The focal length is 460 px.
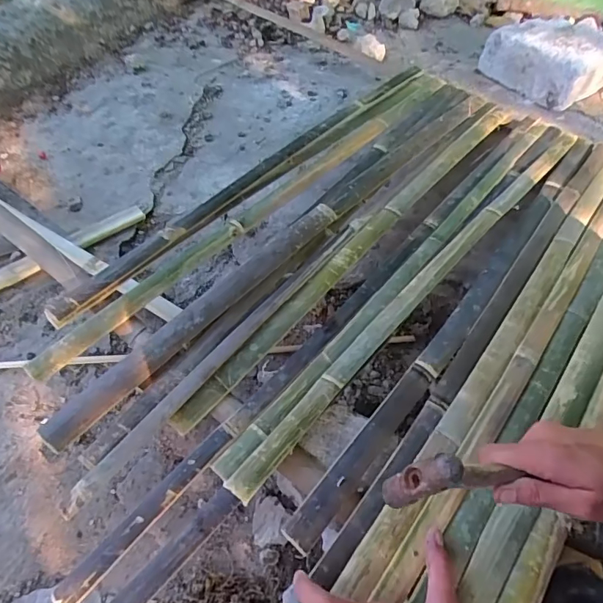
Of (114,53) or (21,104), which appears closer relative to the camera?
(21,104)

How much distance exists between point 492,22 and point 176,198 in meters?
1.06

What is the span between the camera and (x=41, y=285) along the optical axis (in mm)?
721

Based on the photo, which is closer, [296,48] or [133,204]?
[133,204]

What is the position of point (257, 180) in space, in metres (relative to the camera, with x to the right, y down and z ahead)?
(-0.069, -0.192, 0.726)

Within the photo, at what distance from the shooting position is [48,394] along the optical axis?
610 millimetres

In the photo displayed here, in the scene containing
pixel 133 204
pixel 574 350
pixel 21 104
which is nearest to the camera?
pixel 574 350

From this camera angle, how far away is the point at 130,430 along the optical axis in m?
0.47

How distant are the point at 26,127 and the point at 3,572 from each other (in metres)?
0.87

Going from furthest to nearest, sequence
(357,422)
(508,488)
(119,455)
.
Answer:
(357,422)
(119,455)
(508,488)

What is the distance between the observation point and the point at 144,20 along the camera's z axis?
128.9 cm

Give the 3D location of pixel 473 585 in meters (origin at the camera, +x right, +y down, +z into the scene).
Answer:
(0.155, 0.256, 0.414)

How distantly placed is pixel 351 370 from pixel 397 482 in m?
0.18

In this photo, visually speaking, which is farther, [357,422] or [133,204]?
[133,204]

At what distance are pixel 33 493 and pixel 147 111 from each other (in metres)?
0.81

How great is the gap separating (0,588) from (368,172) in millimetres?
715

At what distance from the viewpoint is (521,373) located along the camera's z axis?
543mm

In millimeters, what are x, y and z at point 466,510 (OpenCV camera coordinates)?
(160, 202, 446)

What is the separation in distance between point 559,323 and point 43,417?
2.220 feet

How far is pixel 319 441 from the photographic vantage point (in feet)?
1.62

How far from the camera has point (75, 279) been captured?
1.941 ft

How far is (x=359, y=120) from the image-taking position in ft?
2.86

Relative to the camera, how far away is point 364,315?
1.923 feet
